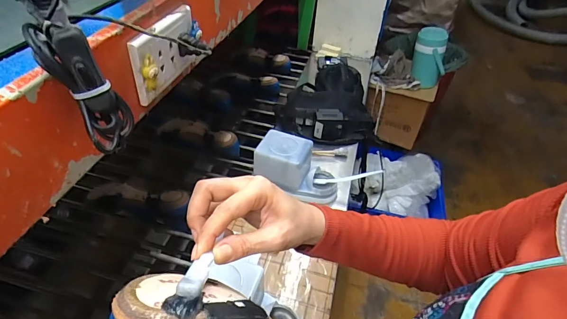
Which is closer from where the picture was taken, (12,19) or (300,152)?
(12,19)

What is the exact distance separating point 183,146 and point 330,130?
40.5 cm

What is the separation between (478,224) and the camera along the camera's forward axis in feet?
1.216

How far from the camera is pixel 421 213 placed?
1.513m

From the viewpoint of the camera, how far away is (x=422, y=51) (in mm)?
1443

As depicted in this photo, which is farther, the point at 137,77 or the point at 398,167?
the point at 398,167

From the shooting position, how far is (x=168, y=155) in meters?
1.000

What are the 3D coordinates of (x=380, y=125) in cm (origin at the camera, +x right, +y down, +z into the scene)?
(44.3, -15.5, 163.4)

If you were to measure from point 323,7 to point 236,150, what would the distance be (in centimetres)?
74.0

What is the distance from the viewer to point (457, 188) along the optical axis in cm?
209.6

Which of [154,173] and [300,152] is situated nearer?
[300,152]

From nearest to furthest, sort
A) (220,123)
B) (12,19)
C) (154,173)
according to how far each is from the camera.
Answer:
(12,19), (154,173), (220,123)

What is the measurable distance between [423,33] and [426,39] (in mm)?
31

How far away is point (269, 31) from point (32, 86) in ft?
4.883

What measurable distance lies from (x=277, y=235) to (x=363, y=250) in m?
0.123

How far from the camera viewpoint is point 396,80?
152.4 centimetres

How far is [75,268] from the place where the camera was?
93.4 cm

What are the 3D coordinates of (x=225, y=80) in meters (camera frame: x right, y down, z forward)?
(-0.191, -0.261, 1.190)

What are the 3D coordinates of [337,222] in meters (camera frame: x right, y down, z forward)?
(0.052, 0.061, 0.348)

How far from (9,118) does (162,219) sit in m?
0.573

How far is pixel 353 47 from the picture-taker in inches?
55.84

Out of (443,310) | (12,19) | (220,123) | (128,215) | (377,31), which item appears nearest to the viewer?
(443,310)

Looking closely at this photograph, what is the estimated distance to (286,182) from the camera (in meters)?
0.802
